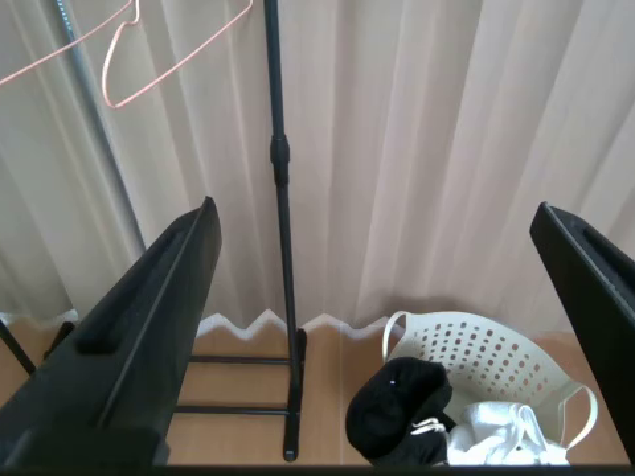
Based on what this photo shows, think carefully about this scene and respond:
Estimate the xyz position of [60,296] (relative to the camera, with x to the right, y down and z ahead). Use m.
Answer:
(-0.809, 0.186, 1.405)

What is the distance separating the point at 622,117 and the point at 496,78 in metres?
0.313

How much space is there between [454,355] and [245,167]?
78.2 cm

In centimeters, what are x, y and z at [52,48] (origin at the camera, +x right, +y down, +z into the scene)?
(-49.3, -35.4, 82.9)

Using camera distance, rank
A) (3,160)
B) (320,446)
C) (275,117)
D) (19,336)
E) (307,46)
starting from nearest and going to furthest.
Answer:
1. (275,117)
2. (307,46)
3. (3,160)
4. (320,446)
5. (19,336)

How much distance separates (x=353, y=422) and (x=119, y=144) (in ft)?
2.558

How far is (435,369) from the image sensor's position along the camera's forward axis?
908mm

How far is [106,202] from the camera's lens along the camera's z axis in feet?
3.502

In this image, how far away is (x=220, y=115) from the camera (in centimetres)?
96.3

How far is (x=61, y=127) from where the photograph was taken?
0.981 metres

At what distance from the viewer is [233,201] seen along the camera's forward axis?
1123 millimetres

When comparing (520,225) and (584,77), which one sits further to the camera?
(520,225)

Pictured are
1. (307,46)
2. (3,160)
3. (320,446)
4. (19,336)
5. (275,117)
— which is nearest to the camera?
(275,117)

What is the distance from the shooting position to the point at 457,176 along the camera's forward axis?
1.008 meters

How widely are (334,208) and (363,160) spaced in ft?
0.656

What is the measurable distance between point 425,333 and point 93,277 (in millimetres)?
978

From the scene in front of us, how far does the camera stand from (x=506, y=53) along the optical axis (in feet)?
2.671

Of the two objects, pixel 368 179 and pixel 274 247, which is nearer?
pixel 368 179

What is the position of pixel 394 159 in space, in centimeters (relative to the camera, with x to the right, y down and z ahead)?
(18.5, -18.6, 100.5)

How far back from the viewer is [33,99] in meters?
0.952

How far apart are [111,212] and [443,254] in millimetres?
878

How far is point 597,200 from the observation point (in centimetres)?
105.6

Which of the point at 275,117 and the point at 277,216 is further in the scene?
the point at 277,216
